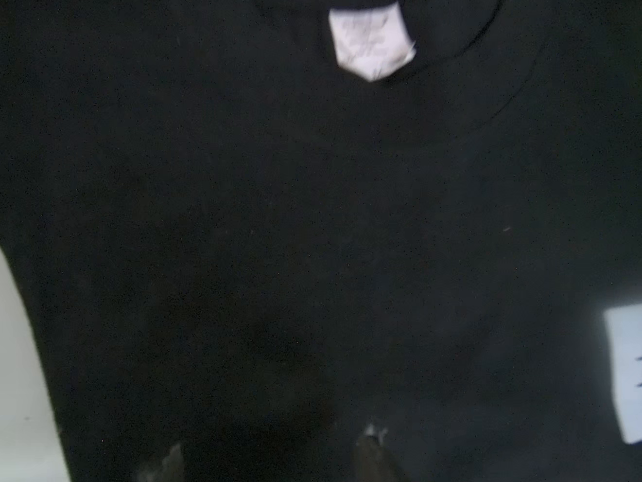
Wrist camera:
**Question:** Jaw opening for the white neck label at (x=375, y=50)? I need it in inches.
**Answer:** 1.2

**Question:** If you stretched a string from the white neck label at (x=375, y=50) straight to the black t-shirt at (x=303, y=253), how long would it be? I need it in inches.
**Answer:** 3.3

